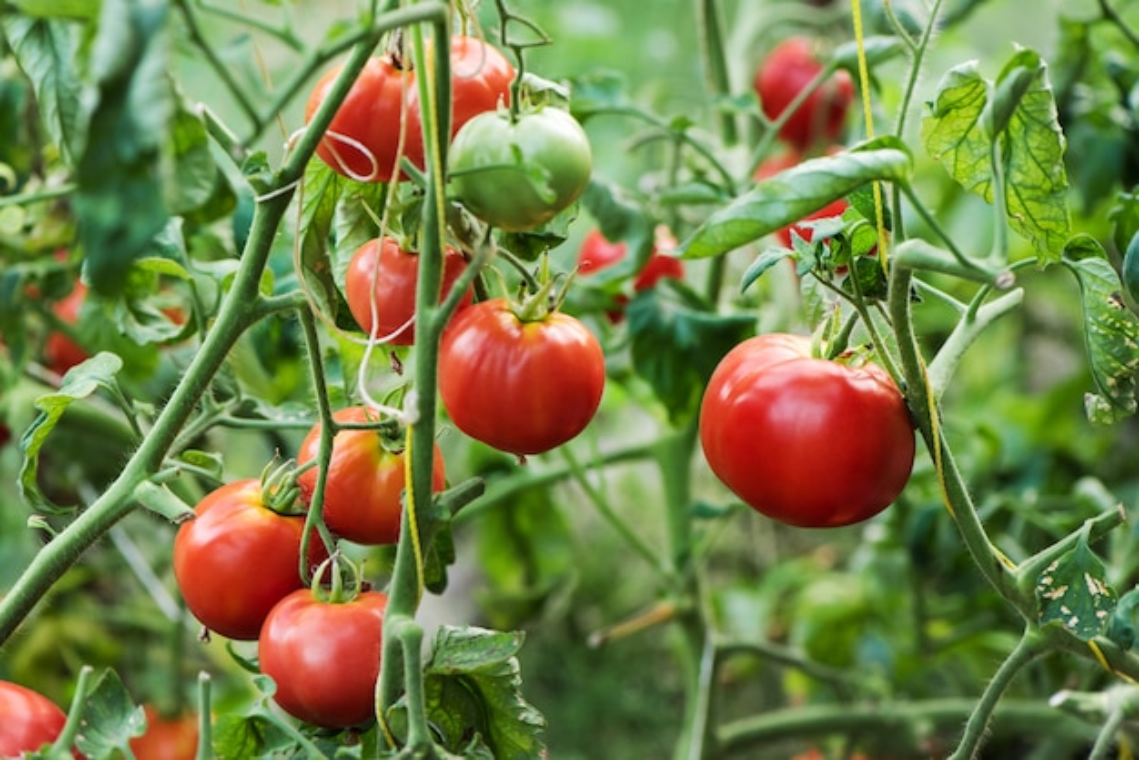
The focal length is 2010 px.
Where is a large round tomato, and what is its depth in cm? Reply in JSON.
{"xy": [806, 433], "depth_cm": 86.1}
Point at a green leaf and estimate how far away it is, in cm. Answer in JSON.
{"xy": [797, 195], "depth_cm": 77.6}
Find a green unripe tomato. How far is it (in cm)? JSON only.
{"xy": [519, 166], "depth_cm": 78.4}
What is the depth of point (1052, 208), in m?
0.86
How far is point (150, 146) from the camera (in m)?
0.65
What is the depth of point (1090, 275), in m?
0.89
